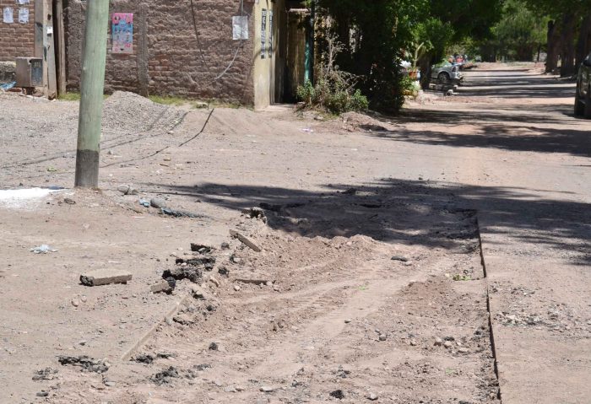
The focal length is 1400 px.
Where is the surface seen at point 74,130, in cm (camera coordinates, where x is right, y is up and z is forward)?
(-371, 121, 2353)

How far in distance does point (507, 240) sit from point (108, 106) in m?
14.4

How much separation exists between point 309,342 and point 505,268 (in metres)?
2.94

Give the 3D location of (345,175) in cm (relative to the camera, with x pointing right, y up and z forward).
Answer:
(68, 36, 1890)

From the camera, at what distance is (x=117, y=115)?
25208 mm

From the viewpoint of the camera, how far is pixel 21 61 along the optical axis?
30.2 metres

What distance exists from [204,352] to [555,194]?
32.4ft

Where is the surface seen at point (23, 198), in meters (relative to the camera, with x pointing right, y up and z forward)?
(-2.50, 0.03, 12.85)

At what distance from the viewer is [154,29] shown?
103 ft

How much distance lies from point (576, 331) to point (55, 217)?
527cm

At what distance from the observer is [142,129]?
24.7 m

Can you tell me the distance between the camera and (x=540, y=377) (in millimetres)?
7021

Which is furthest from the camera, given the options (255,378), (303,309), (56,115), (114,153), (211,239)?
(56,115)

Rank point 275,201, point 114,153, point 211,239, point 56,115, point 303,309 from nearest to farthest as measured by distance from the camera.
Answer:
point 303,309 < point 211,239 < point 275,201 < point 114,153 < point 56,115

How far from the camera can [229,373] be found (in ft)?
24.1

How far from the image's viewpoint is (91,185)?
1350 centimetres

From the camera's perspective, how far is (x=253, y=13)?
30.3 metres

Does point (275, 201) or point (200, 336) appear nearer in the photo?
point (200, 336)

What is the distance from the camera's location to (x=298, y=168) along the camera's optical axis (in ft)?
64.2

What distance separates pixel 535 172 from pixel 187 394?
1449 cm

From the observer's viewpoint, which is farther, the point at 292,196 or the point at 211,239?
the point at 292,196

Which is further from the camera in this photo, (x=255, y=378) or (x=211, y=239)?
(x=211, y=239)

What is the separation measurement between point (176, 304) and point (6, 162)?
9.19m
